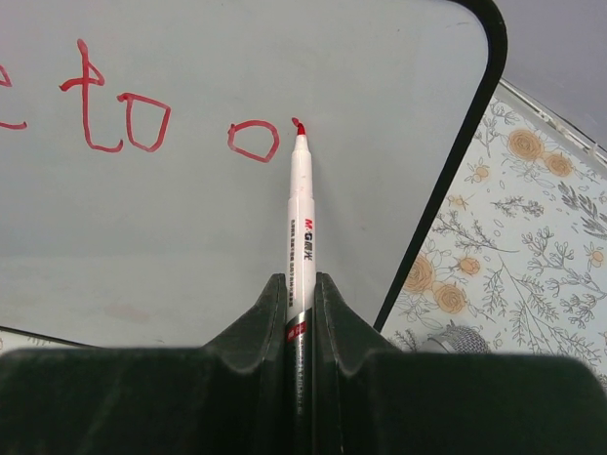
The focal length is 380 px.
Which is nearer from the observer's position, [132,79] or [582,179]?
[132,79]

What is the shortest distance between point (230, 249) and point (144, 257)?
0.192ft

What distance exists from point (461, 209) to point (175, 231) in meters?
0.289

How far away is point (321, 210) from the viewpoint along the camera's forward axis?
19.1 centimetres

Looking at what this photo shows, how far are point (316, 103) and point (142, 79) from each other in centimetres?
7.4

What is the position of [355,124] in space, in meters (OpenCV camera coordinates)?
(0.022, -0.043, 0.159)

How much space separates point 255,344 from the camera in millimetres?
76

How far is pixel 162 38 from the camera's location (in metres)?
0.149

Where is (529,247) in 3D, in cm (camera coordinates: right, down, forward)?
(22.4, 2.0, 37.5)

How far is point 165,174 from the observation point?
0.191 metres

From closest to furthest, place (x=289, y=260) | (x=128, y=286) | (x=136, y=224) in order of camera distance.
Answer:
(x=289, y=260)
(x=136, y=224)
(x=128, y=286)

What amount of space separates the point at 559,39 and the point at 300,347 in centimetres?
46.5

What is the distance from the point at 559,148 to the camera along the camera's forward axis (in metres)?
0.418

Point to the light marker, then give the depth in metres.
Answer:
(301, 189), 0.138 metres

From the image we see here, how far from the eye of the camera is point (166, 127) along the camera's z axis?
0.571ft

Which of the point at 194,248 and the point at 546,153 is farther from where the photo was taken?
the point at 546,153

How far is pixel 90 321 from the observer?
0.298m

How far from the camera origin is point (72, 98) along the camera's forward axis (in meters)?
0.172
